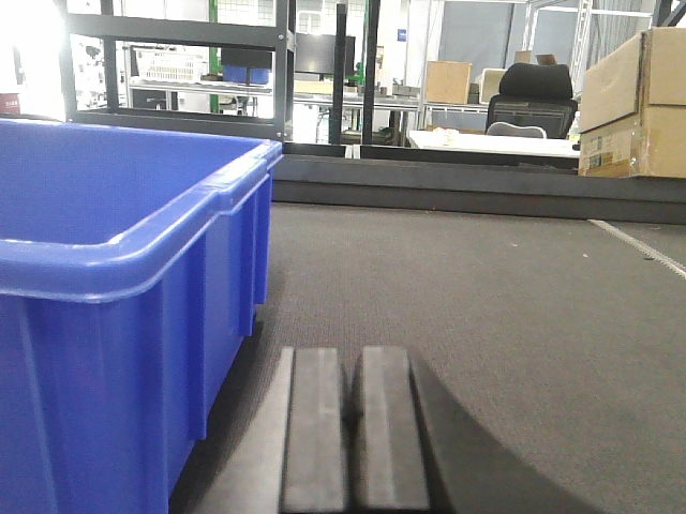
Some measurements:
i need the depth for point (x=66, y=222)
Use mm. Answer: 524 mm.
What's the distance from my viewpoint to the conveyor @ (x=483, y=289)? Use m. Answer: 0.624 m.
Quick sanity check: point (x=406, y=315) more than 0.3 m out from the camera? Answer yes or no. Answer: Yes.
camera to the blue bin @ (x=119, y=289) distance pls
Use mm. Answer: 189 mm.
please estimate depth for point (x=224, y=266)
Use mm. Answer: 345 mm.
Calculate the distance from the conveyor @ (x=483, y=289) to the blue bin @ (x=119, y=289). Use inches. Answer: 19.7 in.
